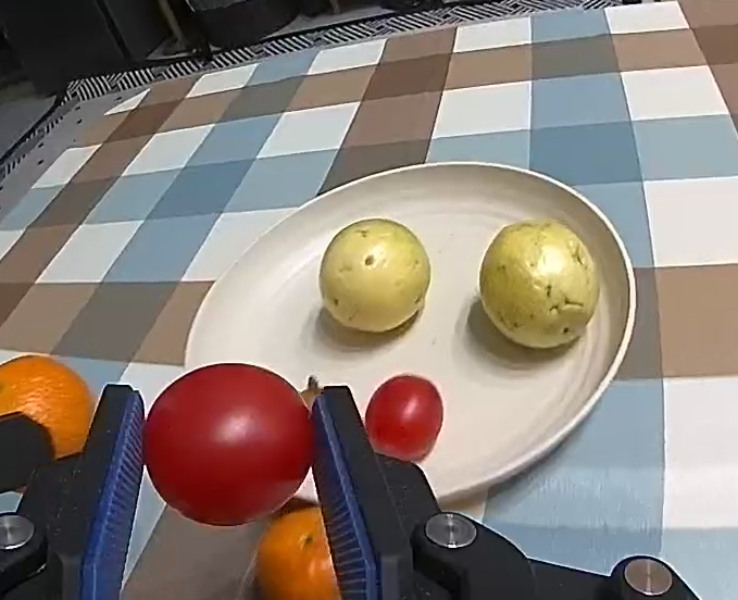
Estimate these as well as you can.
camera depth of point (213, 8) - 204.4 centimetres
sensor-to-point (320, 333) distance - 31.7 centimetres
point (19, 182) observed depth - 185.2 centimetres
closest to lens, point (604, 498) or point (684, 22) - point (604, 498)
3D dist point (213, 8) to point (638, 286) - 210.1 centimetres
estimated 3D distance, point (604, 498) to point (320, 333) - 15.5 centimetres
